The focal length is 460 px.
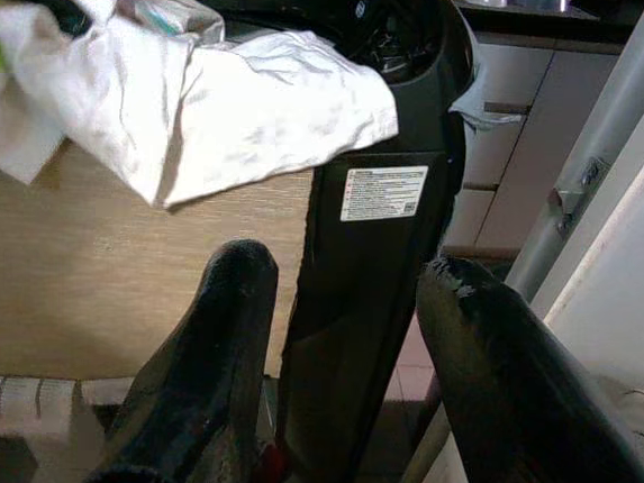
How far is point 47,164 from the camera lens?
0.285 meters

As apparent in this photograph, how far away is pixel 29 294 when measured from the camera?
1.138 feet

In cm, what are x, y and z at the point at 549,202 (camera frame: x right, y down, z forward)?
(16.1, -2.8, 32.6)

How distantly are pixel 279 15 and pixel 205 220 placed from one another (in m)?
0.433

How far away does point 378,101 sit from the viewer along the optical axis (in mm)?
296

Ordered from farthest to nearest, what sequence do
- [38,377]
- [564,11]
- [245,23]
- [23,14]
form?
[564,11]
[245,23]
[38,377]
[23,14]

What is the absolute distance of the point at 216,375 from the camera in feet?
0.199

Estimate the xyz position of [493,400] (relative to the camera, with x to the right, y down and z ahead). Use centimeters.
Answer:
(2.5, 2.3, 6.7)

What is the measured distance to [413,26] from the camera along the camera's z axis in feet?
1.171

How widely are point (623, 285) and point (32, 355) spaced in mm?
457

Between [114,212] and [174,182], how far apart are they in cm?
6.2

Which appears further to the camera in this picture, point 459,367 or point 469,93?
point 469,93

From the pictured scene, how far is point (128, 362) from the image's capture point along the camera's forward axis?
0.399 m

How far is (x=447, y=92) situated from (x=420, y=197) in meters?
0.081

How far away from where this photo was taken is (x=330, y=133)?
0.298m

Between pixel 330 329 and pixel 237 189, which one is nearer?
pixel 237 189

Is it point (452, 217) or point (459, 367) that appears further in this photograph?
point (452, 217)

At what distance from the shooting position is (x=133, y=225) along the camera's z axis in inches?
12.50

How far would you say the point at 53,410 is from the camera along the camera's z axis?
1.339 feet

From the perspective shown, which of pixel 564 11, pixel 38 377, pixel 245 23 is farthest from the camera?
pixel 564 11

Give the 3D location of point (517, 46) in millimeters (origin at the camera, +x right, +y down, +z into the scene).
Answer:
(418, -417, 968)

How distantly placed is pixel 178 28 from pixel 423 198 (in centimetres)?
22.0

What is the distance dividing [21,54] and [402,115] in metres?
0.231
